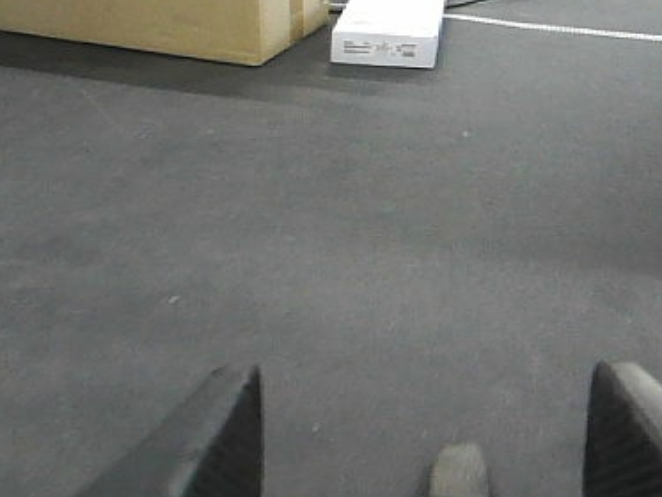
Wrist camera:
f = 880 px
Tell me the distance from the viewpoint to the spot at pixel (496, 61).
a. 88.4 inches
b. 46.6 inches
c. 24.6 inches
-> b.
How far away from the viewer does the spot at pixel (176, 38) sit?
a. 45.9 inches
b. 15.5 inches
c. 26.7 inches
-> a.
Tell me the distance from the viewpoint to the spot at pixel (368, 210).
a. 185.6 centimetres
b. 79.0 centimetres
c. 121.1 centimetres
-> b.
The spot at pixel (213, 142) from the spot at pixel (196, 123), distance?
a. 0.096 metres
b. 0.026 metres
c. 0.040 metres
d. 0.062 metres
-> d.
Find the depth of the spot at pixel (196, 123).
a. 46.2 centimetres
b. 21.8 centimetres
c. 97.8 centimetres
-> c.
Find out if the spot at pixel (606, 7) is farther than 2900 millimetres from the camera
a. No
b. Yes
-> a.
